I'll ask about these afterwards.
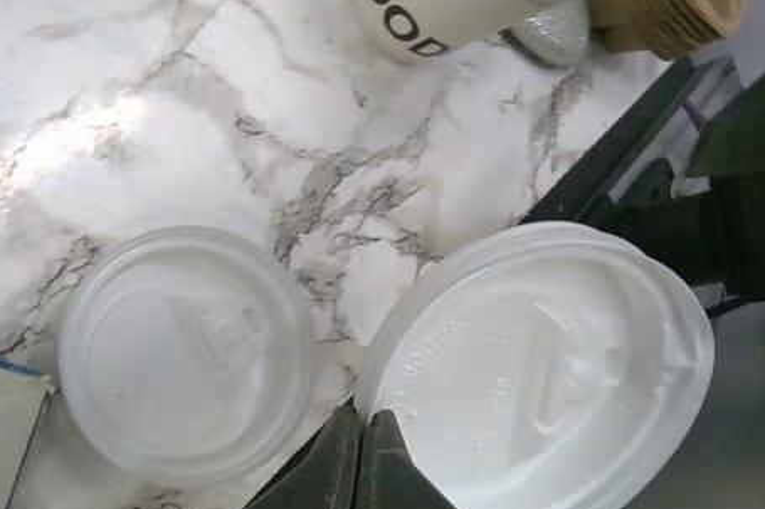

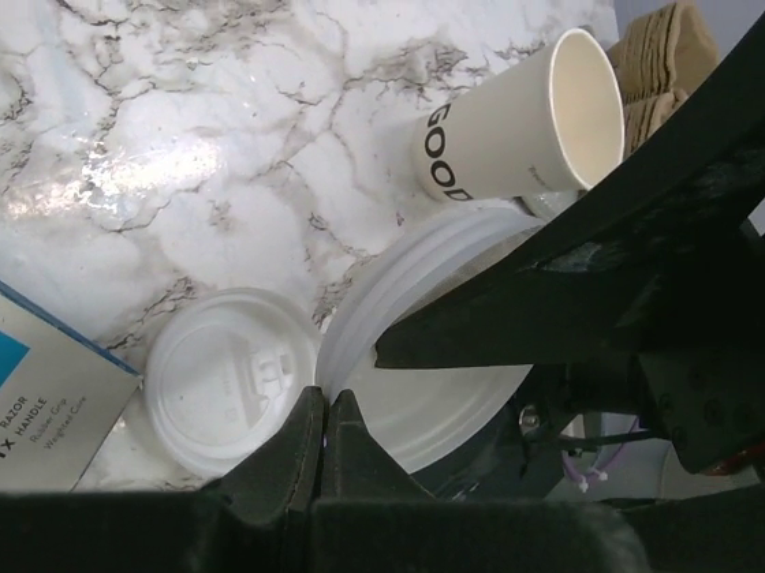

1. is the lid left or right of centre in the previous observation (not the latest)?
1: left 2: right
1
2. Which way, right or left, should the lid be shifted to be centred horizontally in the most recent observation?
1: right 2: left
1
